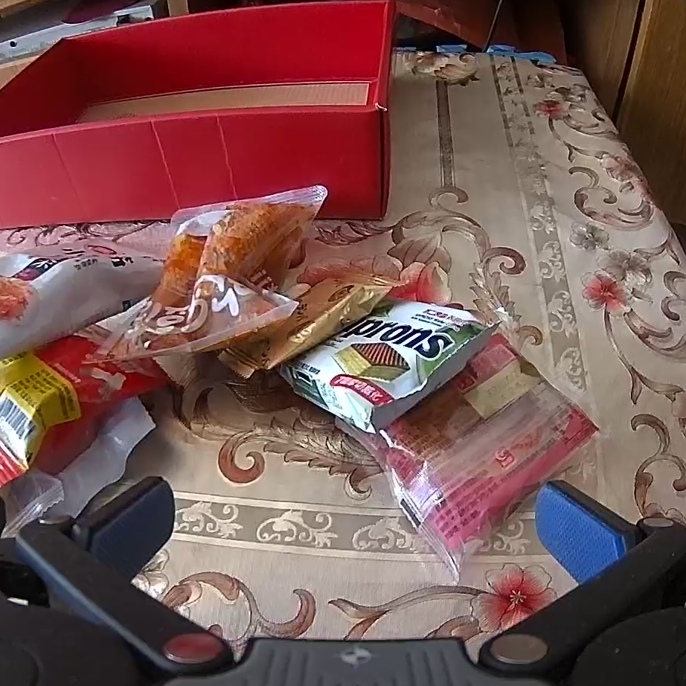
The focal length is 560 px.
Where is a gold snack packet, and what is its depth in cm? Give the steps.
Pixel: (335, 303)
Edges: (227, 365), (377, 278)
Size in pixels = √((377 - 227)² + (365 - 278)²) = 173 px
True size ≈ 7.0 cm
Distance = focal length × true size / size in pixels = 560 × 7.0 / 173 = 22.7 cm
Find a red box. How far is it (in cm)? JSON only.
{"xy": [136, 122], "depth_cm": 24.5}
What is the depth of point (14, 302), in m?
0.185
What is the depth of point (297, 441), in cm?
21.6
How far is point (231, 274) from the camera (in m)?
0.230
